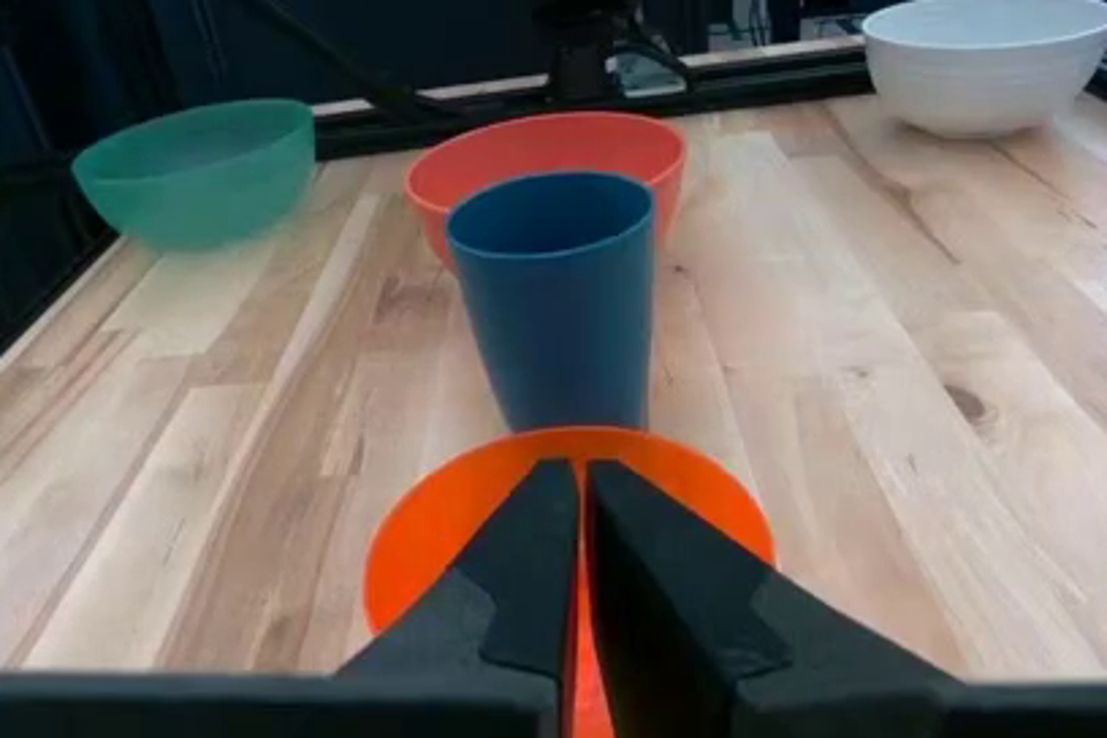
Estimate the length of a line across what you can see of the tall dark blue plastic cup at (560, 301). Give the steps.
Actual size ≈ 6.8 cm
Endpoints: (465, 301), (652, 301)
Apparent size = 652 - 465 = 187 px
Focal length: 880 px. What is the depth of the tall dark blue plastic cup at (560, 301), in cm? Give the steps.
Distance = focal length * actual size / apparent size = 880 * 6.8 / 187 = 32.0 cm
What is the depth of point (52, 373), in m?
0.493
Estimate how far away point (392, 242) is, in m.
0.583
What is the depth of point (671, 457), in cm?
28.8
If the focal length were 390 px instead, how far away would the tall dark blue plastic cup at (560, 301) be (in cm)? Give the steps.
Distance = focal length * actual size / apparent size = 390 * 6.8 / 187 = 14.2 cm
